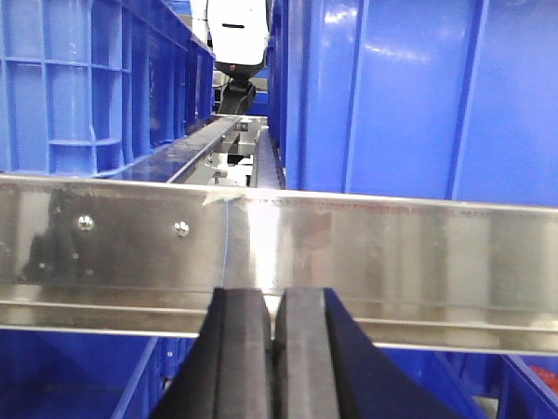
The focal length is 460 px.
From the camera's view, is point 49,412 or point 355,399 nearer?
point 355,399

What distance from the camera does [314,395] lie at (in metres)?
0.081

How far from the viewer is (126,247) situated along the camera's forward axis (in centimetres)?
27.1

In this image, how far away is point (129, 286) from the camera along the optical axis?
272 mm

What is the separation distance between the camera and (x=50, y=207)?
260 millimetres

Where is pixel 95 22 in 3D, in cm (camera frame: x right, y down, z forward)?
(-12.6, -12.9, 30.9)

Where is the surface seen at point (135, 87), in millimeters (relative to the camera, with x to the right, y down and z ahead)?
(-126, -107, 395)

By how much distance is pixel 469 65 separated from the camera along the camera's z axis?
264 mm

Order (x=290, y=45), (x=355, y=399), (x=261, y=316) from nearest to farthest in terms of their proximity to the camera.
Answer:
(x=355, y=399)
(x=261, y=316)
(x=290, y=45)

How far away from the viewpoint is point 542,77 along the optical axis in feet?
0.890

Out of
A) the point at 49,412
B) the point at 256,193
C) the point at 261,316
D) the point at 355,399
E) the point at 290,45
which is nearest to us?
the point at 355,399

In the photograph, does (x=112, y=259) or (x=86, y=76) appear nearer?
(x=112, y=259)

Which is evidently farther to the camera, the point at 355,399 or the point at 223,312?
the point at 223,312

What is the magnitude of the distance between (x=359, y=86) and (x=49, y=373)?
37.03 inches

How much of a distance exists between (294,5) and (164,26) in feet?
0.853

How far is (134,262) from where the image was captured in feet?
0.890

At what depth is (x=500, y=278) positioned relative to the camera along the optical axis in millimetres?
285

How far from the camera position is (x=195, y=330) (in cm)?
28.3

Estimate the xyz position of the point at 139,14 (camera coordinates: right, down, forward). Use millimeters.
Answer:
(-121, -168, 387)

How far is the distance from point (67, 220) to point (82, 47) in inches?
4.82

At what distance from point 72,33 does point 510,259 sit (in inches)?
12.49

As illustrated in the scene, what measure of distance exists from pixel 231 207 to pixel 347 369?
19.3 cm

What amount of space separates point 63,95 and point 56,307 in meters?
0.141
